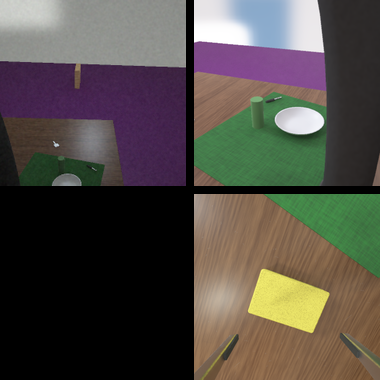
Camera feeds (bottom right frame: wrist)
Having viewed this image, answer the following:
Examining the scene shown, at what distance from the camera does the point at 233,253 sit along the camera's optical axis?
0.612ft

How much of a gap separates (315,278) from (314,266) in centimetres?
2.2

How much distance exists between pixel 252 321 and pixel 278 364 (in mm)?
108

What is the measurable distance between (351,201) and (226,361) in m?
0.374

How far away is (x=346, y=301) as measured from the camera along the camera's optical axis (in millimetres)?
215

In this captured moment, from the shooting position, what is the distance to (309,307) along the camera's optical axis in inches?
6.74

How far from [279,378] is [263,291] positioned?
20.3cm

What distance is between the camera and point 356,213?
189 mm

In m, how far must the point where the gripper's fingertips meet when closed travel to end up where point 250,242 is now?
0.160

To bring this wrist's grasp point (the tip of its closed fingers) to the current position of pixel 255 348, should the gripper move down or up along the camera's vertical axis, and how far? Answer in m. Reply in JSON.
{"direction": "down", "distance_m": 0.073}

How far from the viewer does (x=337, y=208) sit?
0.186 metres

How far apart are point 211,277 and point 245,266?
2.55 inches

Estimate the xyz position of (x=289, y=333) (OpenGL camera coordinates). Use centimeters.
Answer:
(0.4, -9.3, -21.8)

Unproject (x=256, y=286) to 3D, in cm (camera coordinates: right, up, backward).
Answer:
(-4.6, 0.1, -16.1)

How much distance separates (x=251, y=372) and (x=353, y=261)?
0.298 metres

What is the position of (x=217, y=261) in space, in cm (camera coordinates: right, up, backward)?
(-12.2, 4.5, -18.7)

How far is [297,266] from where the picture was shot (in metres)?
0.198

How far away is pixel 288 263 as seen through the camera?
19.6 cm

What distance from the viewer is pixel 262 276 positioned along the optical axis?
0.520 feet

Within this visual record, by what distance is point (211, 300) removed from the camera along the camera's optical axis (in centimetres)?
19.7

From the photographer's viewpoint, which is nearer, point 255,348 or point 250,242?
point 250,242
